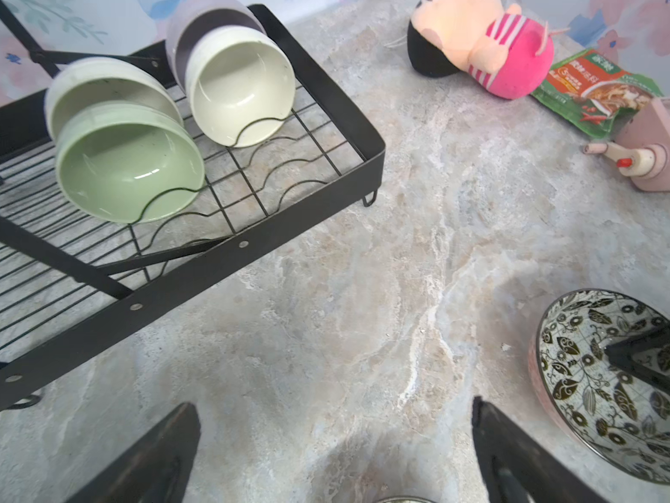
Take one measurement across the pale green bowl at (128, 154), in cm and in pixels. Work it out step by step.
True size: about 11.4 cm
Opposite edges: (130, 102), (130, 222)
Size in the image = 222 - 102 = 120 px
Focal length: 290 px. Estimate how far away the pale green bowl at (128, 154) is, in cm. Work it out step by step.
Distance from the camera = focal length * true size / size in the image = 290 * 11.4 / 120 = 27.6 cm
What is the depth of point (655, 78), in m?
0.41
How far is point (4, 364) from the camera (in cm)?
20.6
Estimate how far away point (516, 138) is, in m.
0.35
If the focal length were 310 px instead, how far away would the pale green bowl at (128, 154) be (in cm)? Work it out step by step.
Distance from the camera = focal length * true size / size in the image = 310 * 11.4 / 120 = 29.4 cm
